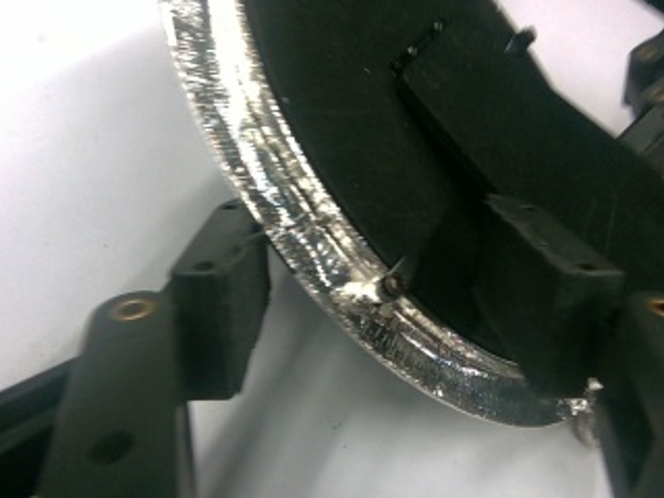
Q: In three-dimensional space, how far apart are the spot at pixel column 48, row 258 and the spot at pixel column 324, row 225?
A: Approx. 7.2 centimeters.
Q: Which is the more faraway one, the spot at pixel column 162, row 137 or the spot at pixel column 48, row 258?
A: The spot at pixel column 162, row 137.
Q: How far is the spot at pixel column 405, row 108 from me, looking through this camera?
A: Approx. 10.2 centimeters.
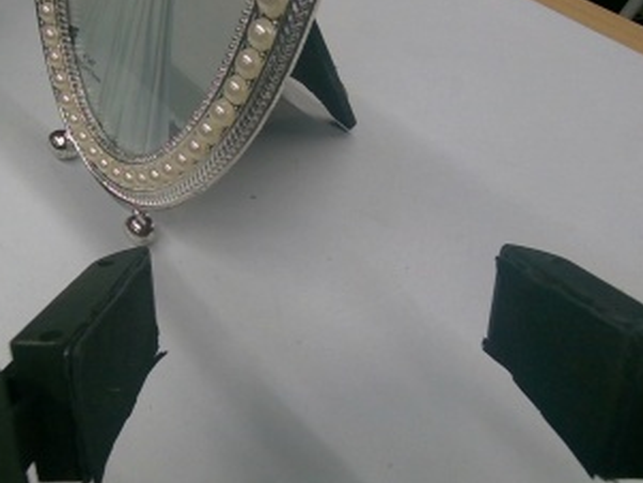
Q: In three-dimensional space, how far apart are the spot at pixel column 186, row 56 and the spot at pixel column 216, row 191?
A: Approx. 6.5 centimeters.
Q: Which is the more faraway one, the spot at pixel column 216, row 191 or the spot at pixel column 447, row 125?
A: The spot at pixel column 447, row 125.
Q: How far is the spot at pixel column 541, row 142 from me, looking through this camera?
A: Approx. 25.2 centimeters.
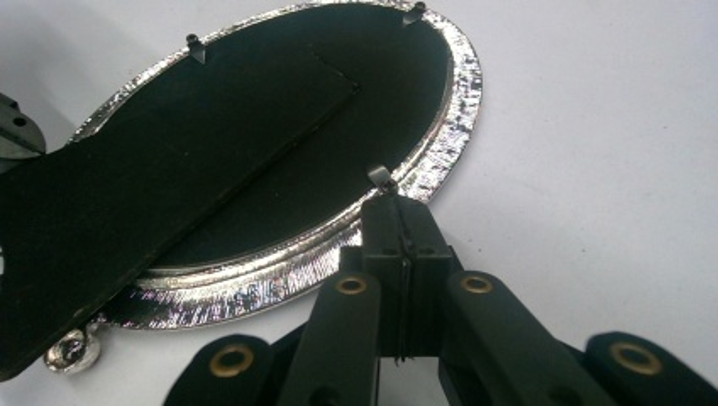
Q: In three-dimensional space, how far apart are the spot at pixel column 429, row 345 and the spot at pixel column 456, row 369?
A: Approx. 0.8 centimeters.
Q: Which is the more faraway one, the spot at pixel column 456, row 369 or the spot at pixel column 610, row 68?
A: The spot at pixel column 610, row 68.
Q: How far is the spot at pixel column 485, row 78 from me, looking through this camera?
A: Approx. 15.4 centimeters.
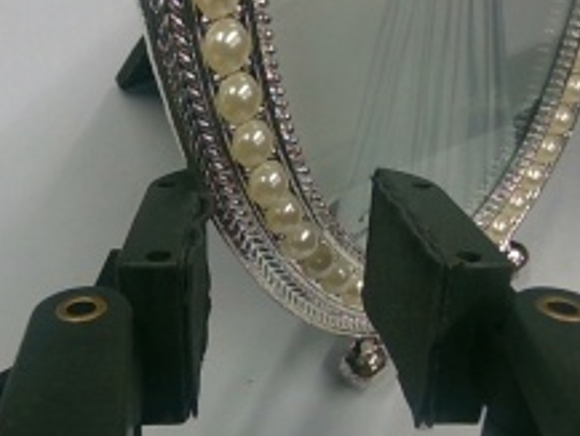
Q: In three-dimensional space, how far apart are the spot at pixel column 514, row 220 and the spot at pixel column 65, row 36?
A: Approx. 16.5 centimeters.
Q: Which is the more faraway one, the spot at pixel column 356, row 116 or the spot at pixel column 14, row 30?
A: The spot at pixel column 14, row 30.
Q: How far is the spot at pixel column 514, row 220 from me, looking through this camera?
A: Approx. 16.5 centimeters.
